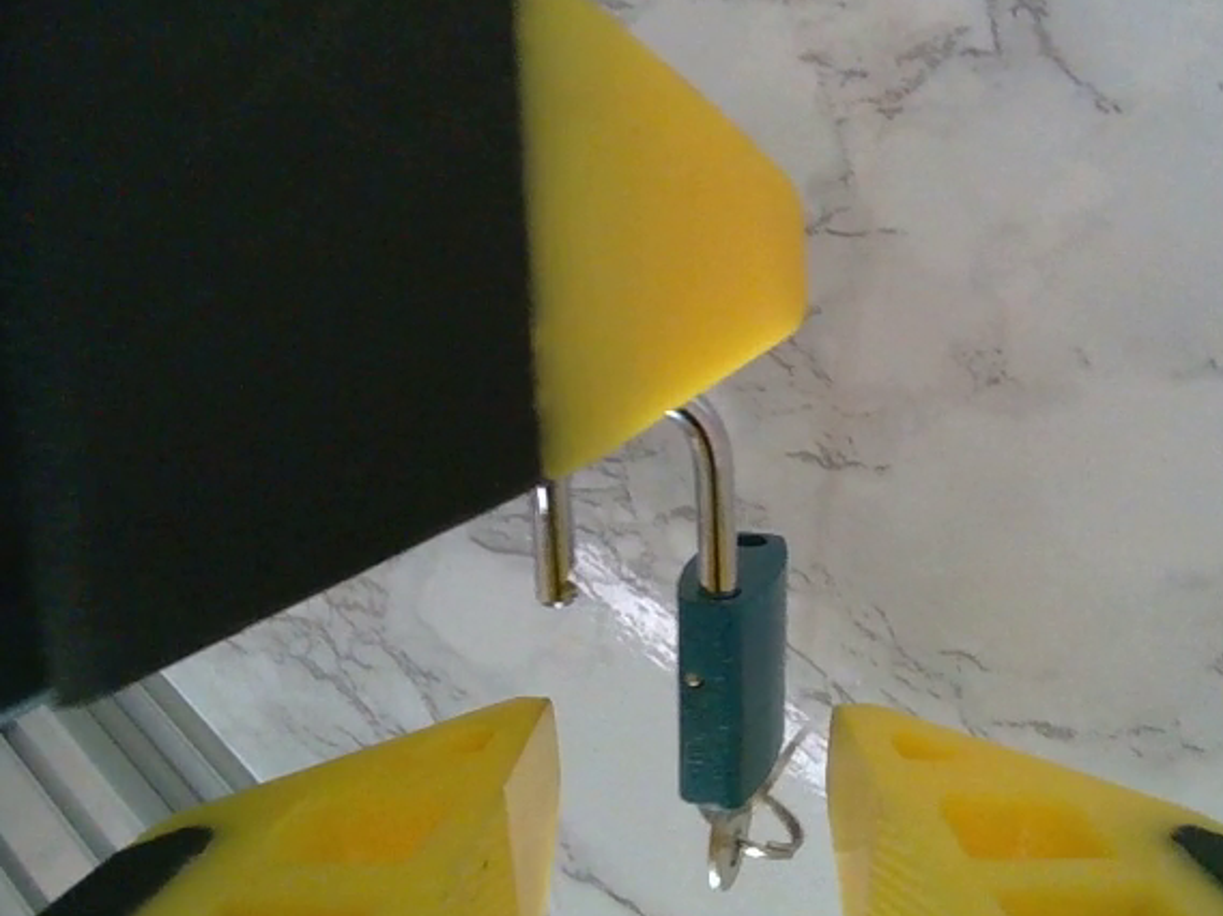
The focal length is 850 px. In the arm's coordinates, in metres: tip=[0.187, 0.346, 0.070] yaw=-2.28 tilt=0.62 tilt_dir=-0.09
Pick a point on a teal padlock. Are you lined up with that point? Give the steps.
Teal padlock: pixel (725, 669)
Going straight down, the gripper lands at: (821, 646)
Offset right in the image ~ 0.008 m (as if seen from straight overhead; perspective puts the point's pixel left of the landing spot)
Offset up in the image ~ 0.011 m (as if seen from straight overhead; perspective puts the point's pixel below the landing spot)
Image right, in the arm's axes = (cos(yaw), sin(yaw)) = (cos(-2.28), sin(-2.28)) = (-0.651, -0.759)
Image up, in the arm's axes = (-sin(yaw), cos(yaw)) = (0.759, -0.651)
Move = offset right * image right + offset up * image up = 0.008 * (-0.651, -0.759) + 0.011 * (0.759, -0.651) = (0.003, -0.013) m
Target = tip + move = (0.187, 0.346) + (0.003, -0.013) = (0.190, 0.333) m
Length of the move = sqrt(0.003**2 + (-0.013)**2) = 0.013 m
Lined up (within 0.02 m)? 0.013 < 0.02, so yes
